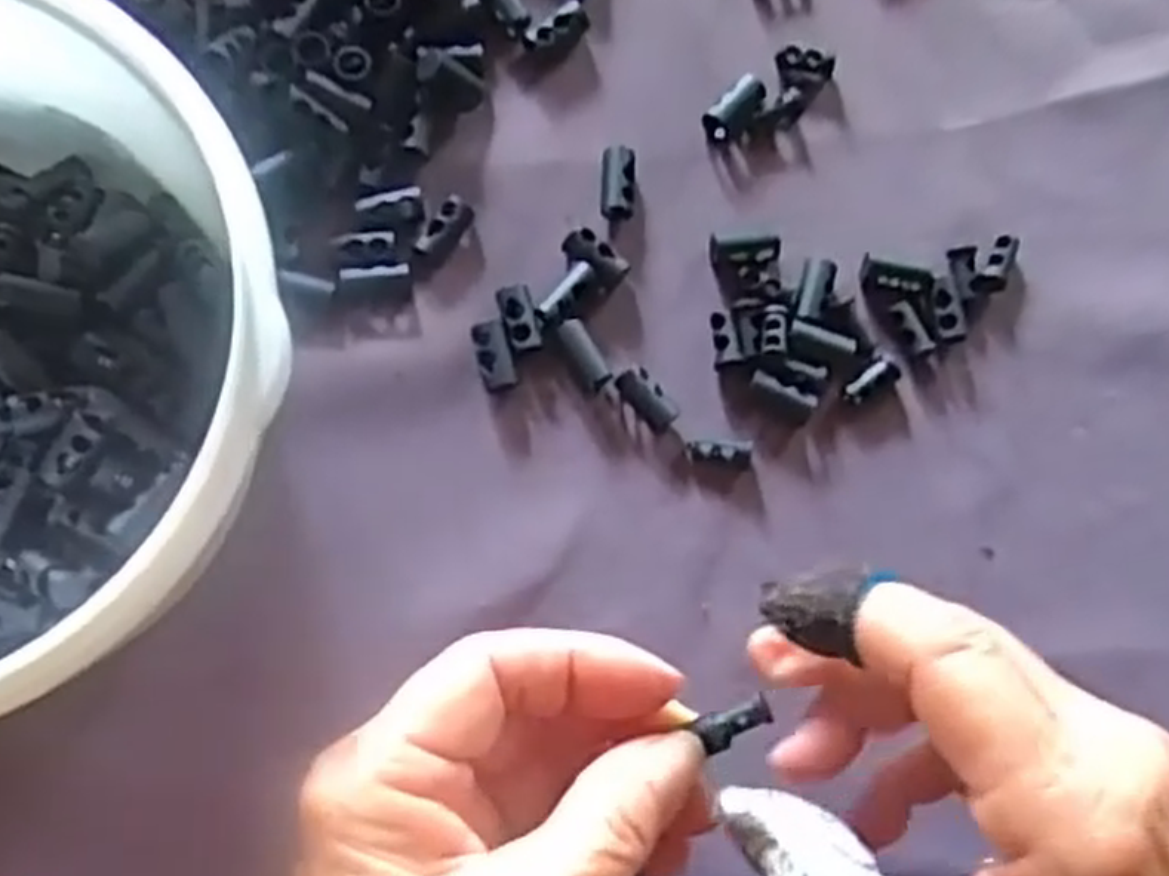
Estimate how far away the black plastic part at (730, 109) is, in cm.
32.7
